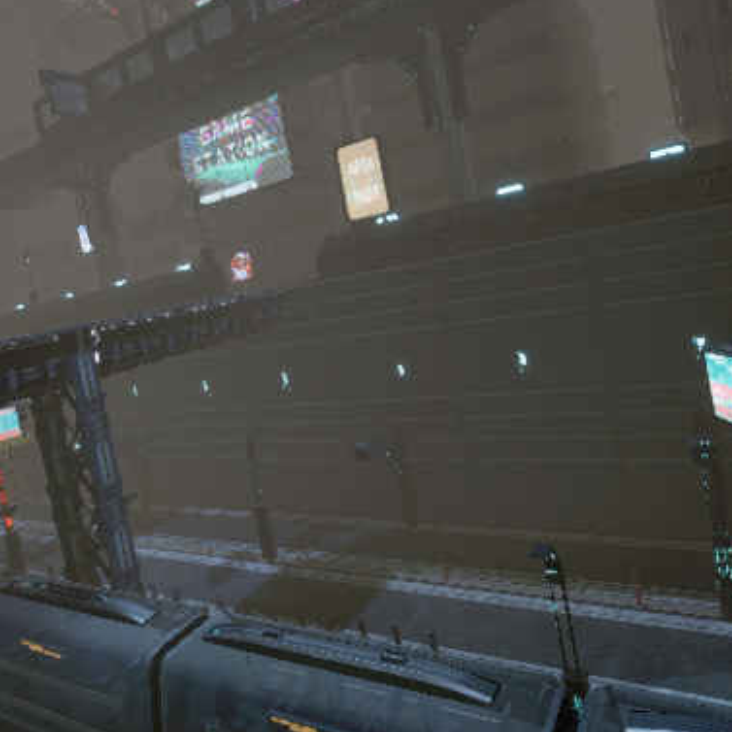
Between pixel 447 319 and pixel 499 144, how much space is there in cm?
1353

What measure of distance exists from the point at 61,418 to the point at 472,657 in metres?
15.9

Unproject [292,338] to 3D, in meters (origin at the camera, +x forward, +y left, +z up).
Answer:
(31.39, 3.86, 1.51)

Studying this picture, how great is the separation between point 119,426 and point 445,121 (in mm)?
27059

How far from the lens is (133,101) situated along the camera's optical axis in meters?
33.6

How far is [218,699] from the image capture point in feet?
43.8

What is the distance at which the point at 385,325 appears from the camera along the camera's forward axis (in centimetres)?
2884

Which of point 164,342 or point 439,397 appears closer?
point 164,342

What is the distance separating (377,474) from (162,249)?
3421 cm

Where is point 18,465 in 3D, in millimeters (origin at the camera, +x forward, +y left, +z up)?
(45637, 26629, -7449)

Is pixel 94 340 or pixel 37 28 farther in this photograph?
pixel 37 28

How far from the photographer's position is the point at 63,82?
33322mm

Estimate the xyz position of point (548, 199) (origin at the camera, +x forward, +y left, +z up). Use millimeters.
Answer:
(24996, -7081, 6728)

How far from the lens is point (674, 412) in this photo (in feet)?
80.0

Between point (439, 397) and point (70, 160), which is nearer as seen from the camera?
point (439, 397)

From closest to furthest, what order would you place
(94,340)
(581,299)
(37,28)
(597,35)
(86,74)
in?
(94,340)
(581,299)
(86,74)
(37,28)
(597,35)

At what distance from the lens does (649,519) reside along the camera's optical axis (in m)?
25.9

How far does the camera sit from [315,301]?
30.4m

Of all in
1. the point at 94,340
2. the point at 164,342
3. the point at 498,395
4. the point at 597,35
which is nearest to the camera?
the point at 94,340

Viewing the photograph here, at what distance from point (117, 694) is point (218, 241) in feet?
122

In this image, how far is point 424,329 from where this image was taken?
2801cm

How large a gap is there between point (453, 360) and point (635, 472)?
8088 millimetres

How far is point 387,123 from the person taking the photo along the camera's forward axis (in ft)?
123
